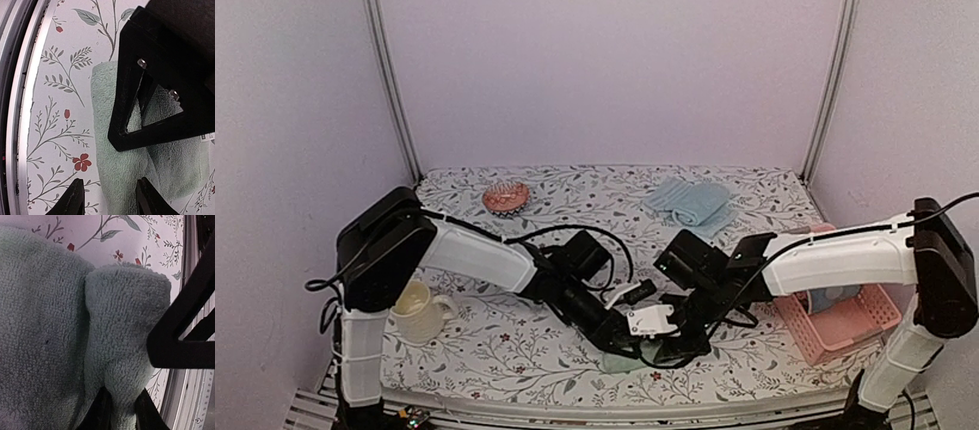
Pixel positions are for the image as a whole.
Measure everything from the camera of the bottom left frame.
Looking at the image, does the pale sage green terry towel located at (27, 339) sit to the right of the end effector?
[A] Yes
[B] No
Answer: B
